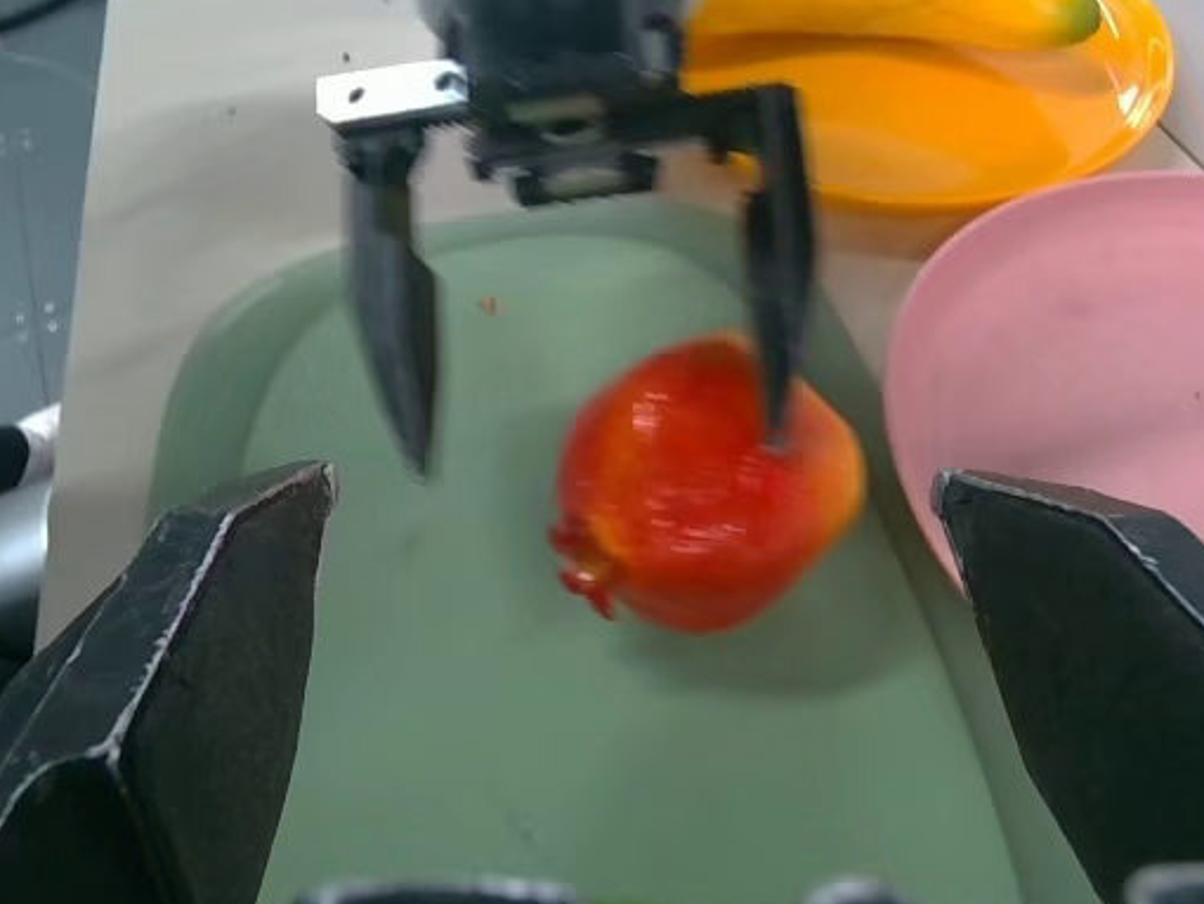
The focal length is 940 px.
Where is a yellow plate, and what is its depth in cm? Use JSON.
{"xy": [1072, 102], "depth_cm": 34.4}
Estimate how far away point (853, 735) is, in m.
0.22
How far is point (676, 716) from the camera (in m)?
0.22
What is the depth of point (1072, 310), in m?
0.28
